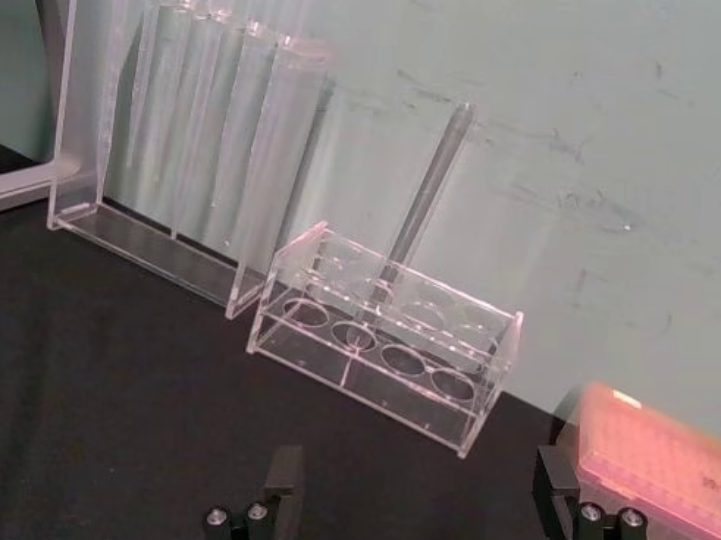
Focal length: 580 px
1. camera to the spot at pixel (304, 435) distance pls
12.8 in.
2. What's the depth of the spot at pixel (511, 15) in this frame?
13.4 in.
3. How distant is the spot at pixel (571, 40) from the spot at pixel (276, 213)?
9.2 in.
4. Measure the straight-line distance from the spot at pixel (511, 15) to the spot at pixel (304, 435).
10.8 in.
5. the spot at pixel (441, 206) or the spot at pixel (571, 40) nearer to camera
The spot at pixel (571, 40).
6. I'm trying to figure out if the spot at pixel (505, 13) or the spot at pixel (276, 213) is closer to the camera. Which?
The spot at pixel (505, 13).
